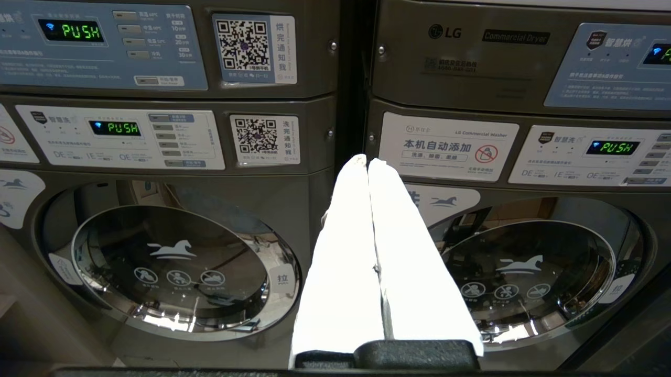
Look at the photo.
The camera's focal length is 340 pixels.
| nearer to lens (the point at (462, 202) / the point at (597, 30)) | point at (597, 30) |
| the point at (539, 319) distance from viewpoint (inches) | 33.6 |
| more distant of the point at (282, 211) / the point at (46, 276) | point at (46, 276) |
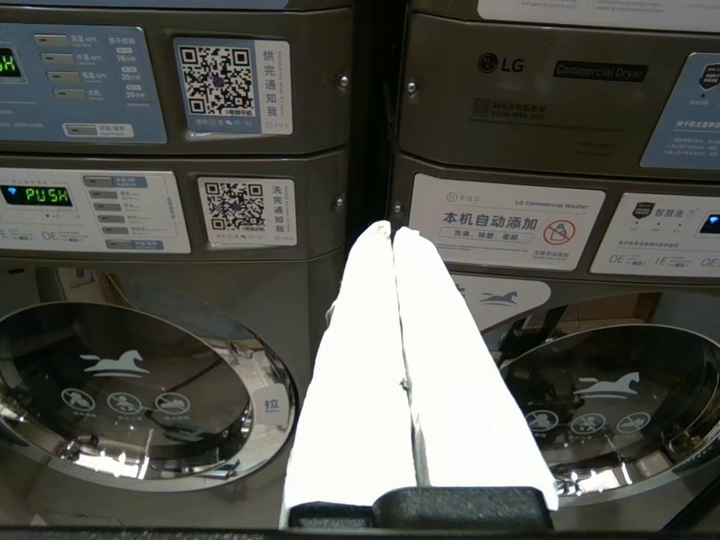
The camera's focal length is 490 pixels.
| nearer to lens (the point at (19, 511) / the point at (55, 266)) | point at (55, 266) |
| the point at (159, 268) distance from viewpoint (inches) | 22.6 |
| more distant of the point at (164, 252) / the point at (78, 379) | point at (78, 379) |
